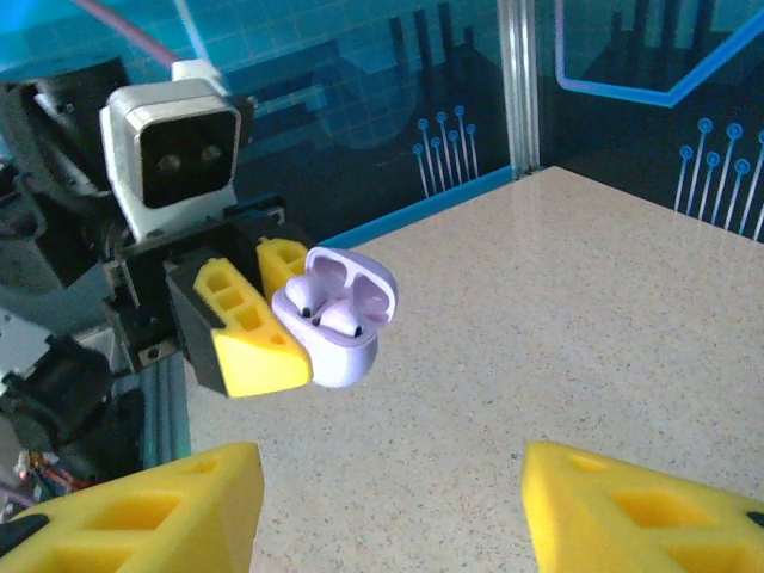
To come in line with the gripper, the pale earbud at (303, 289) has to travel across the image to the right.
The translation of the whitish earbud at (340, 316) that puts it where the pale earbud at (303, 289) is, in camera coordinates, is 1.5cm to the left, 1.0cm up and 0.9cm forward.
